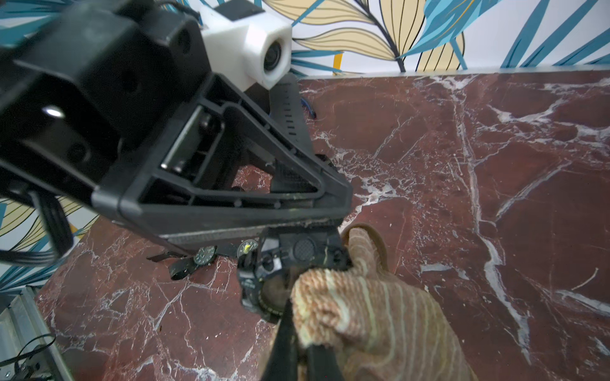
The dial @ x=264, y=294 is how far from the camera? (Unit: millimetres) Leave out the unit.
90
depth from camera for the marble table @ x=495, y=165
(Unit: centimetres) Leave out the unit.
29.7
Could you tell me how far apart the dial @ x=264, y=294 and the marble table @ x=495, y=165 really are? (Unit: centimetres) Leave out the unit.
36.1
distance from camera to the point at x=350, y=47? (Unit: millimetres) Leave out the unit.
483
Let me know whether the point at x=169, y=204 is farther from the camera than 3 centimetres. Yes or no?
yes
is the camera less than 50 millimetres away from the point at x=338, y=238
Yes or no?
no
